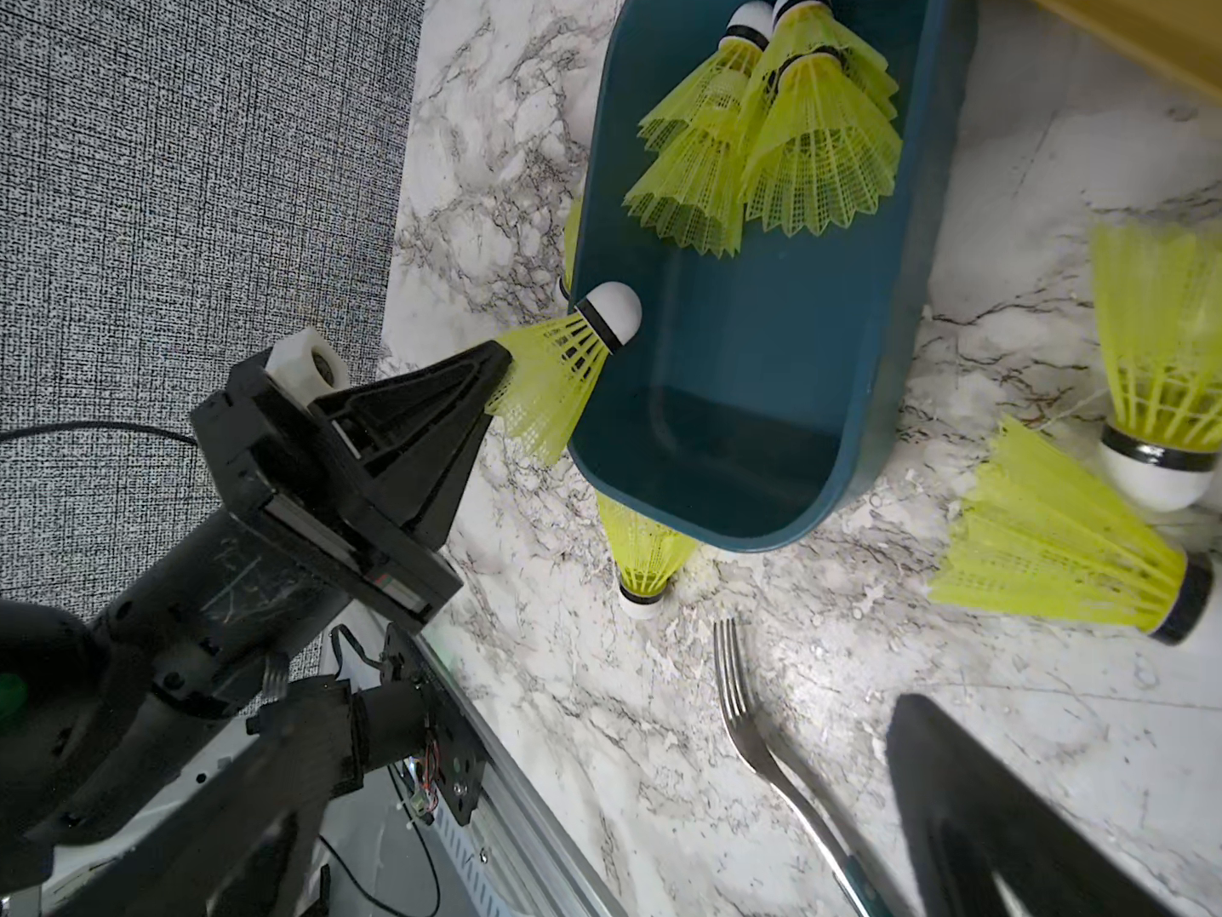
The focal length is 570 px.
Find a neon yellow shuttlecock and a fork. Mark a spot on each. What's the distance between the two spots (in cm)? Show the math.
Neon yellow shuttlecock: pixel (562, 350), depth ≈ 24.1 cm
Fork: pixel (851, 874), depth ≈ 23.9 cm
Offset in the image plane ≈ 23.8 cm
Depth offset = 24.1 − 23.9 = 0.2 cm
Straight-line distance = √(offset in the image plane² + depth offset²) = √(23.8² + 0.2²) = 23.8 cm
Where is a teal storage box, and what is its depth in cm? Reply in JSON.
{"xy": [743, 410], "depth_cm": 29.7}
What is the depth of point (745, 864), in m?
0.288
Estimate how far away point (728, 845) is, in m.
0.296
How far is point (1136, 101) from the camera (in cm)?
19.1
